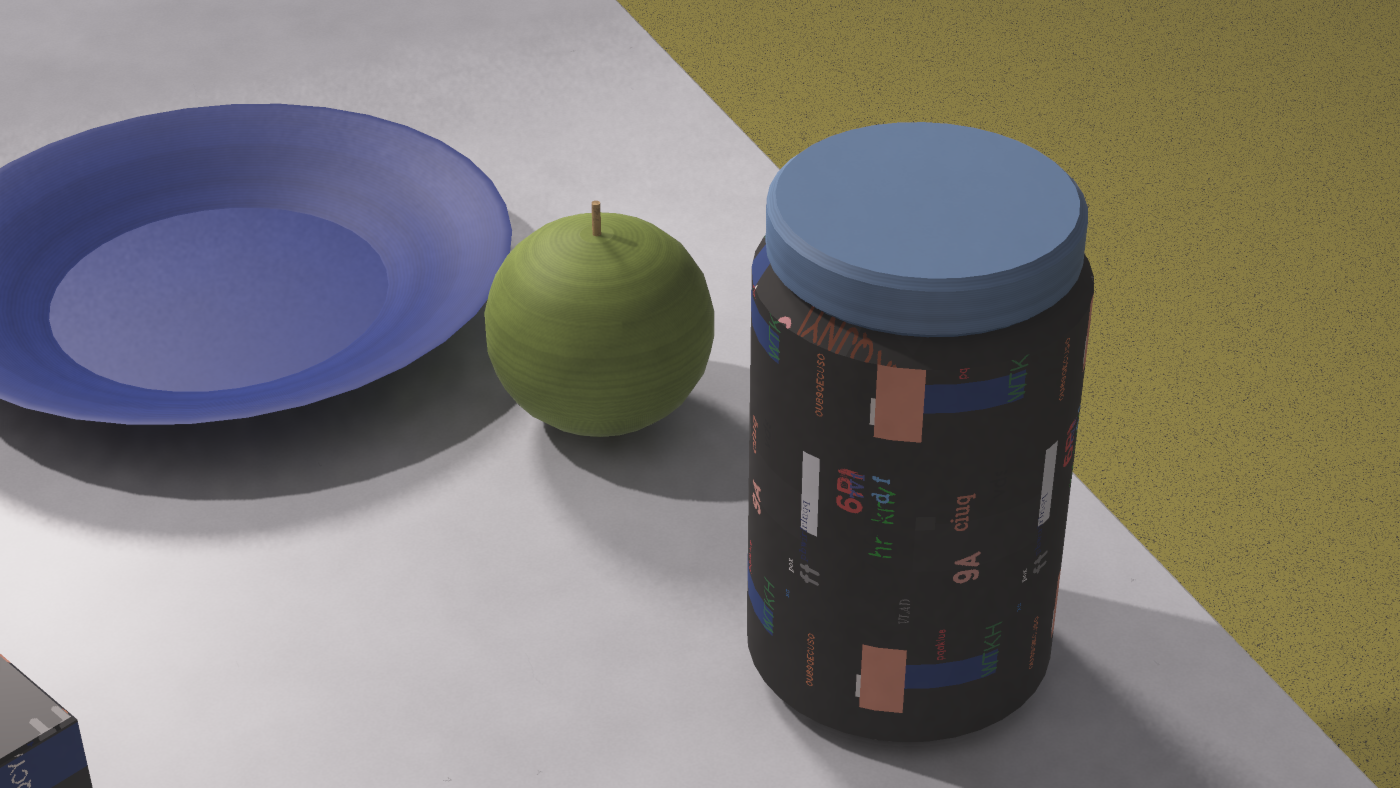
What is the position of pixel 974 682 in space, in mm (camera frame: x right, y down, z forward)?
(66, 69, 540)

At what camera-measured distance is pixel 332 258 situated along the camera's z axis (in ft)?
2.392

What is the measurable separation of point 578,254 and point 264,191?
17.6 cm

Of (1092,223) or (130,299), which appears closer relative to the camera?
(130,299)

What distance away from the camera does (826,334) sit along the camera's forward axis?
1.608 feet

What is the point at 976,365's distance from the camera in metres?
0.484

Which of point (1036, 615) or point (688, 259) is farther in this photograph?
point (688, 259)

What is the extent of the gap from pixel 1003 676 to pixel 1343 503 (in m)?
1.316

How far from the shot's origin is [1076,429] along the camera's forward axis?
0.527m

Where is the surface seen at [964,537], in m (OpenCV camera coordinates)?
(0.060, 0.032, 0.512)

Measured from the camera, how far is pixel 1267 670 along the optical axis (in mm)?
1630

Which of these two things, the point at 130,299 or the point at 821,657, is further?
the point at 130,299

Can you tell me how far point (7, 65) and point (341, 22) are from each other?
0.126 metres

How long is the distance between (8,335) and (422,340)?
0.423ft

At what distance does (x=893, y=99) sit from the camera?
7.636 ft

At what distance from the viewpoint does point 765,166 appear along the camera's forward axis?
78.4cm

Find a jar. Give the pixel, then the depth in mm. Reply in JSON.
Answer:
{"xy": [913, 426], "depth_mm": 492}

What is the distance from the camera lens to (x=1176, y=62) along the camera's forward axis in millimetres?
2392
